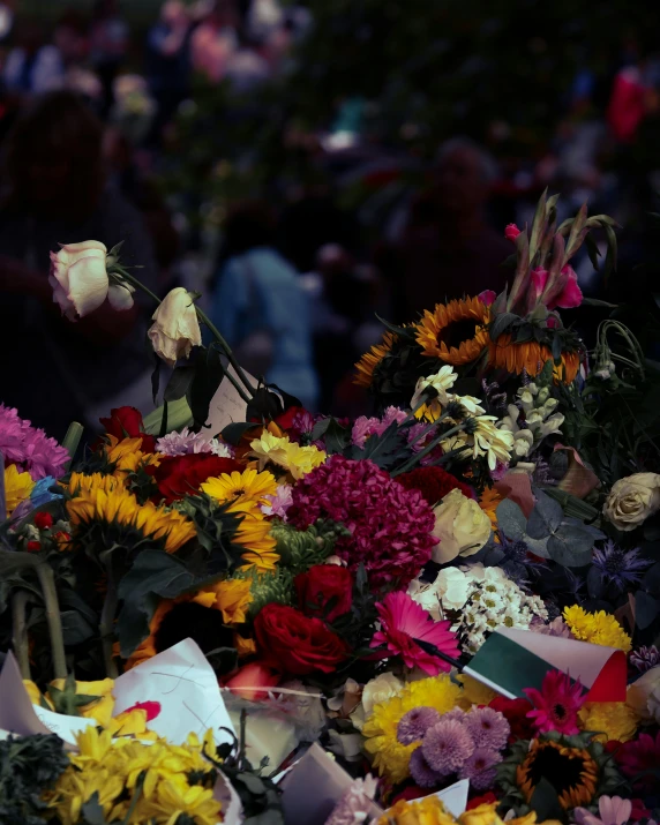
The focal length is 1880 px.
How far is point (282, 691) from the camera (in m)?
1.755
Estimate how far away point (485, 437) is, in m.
2.015
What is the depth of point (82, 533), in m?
1.739
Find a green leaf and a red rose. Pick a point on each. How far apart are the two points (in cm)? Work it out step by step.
Green leaf: pixel (147, 593), depth ≈ 168.6 cm
Red rose: pixel (297, 642), depth ≈ 174.3 cm
Difference in the image plane ≈ 14.3 cm
Depth difference = 174.3 − 168.6 = 5.7 cm
Straight-line distance = √(difference in the image plane² + depth difference²) = √(14.3² + 5.7²) = 15.4 cm
